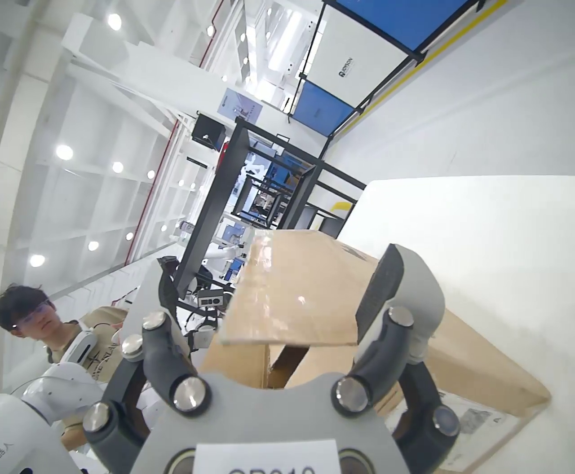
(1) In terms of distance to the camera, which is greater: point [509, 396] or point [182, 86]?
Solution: It's point [182, 86].
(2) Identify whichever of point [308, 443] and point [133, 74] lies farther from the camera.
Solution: Point [133, 74] is further.
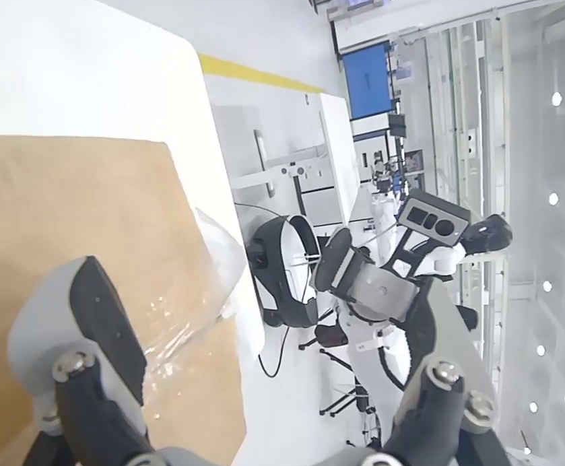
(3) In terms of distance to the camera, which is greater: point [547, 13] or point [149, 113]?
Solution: It's point [547, 13].
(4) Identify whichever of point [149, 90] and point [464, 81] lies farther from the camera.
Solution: Point [464, 81] is further.
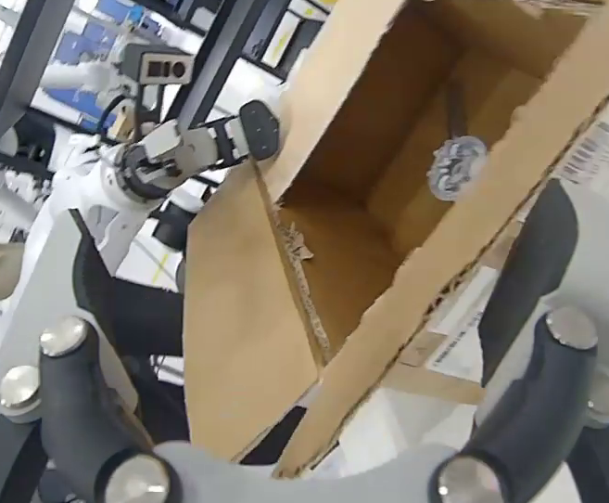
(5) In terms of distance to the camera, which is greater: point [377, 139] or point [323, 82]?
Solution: It's point [377, 139].
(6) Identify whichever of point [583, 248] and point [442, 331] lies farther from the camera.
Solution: Point [442, 331] is further.
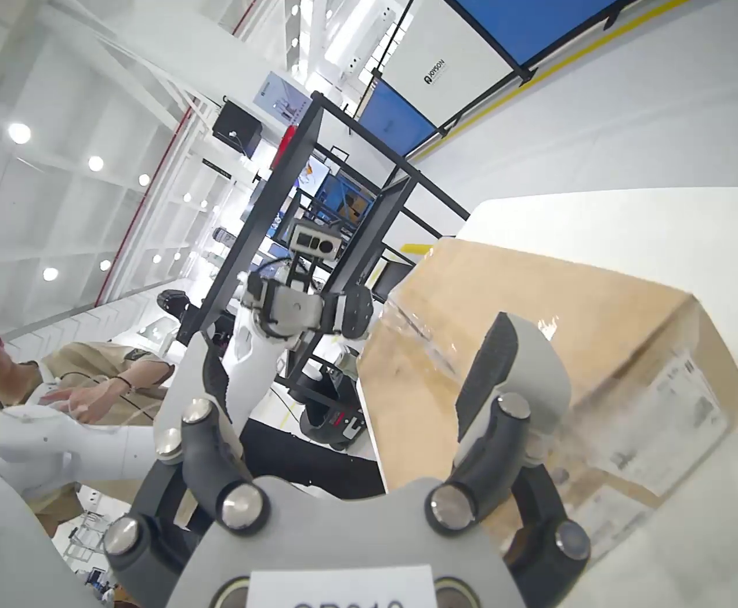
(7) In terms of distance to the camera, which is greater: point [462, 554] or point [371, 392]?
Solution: It's point [371, 392].
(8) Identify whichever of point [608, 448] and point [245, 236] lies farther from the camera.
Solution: Point [245, 236] is further.
